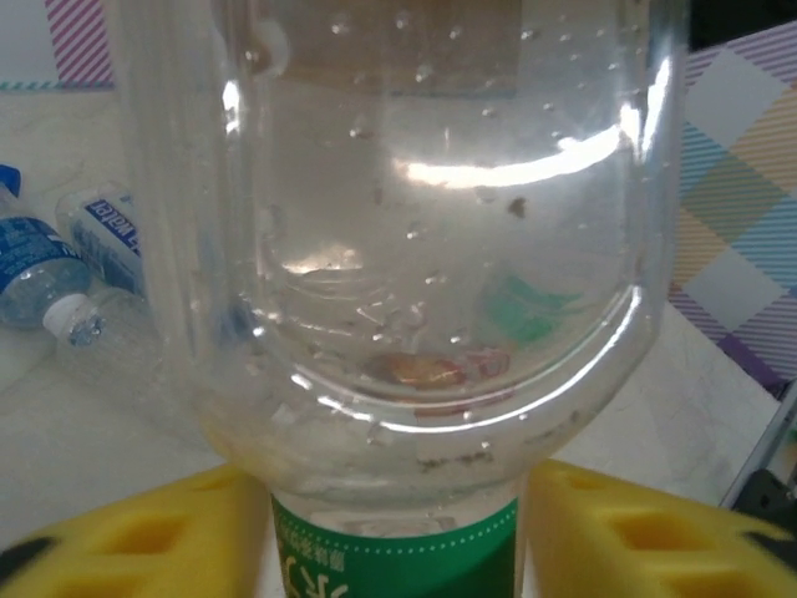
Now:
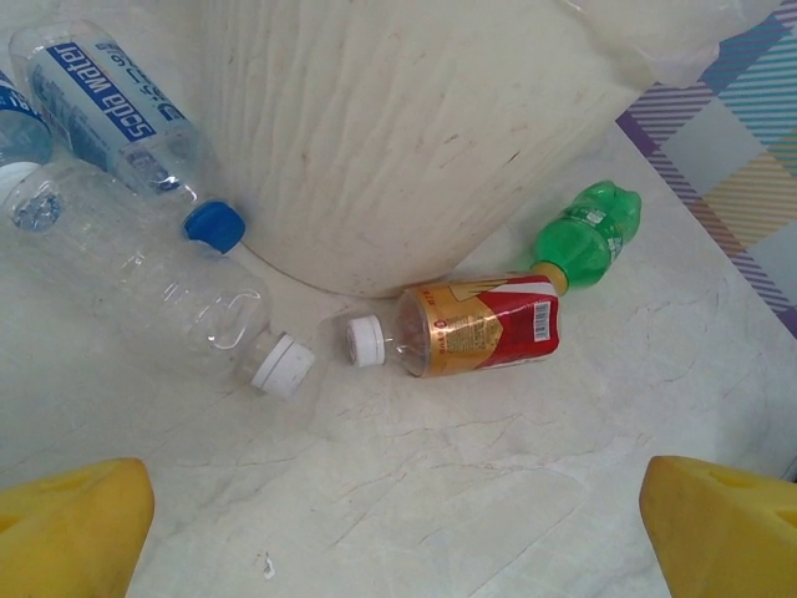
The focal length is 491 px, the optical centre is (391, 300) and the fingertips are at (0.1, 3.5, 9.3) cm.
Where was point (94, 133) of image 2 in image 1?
[123, 266]
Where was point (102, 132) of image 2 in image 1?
[130, 264]
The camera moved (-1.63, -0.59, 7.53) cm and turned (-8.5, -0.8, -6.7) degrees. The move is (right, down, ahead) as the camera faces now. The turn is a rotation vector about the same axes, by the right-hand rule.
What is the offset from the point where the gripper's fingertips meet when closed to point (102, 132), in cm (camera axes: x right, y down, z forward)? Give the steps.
Same point in image 1: (130, 264)
Lens distortion: small
Without the rotation = (130, 264) rotated by (8.5, 0.8, 6.7) degrees = (142, 159)
Disparity in x = 142 - 102 = 40 px
Pixels from centre = 142 - 391 = -249 px
Depth = (focal length · move right - pixels from centre · move ahead) / disparity = (491 · (-1.63) - (-249) · 7.53) / 40 = (-800.33 - (-1874.97)) / 40 = 1074.64 / 40 = 26.9 cm
Right of the camera ≈ -16.1 cm
Down from the camera ≈ -9.3 cm
From the fingertips = (right, down, depth) - fingertips = (-16.1, -9.3, 26.9) - (0.1, 3.5, 9.3) = (-16.2, -12.8, 17.6) cm
Between the fingers? no
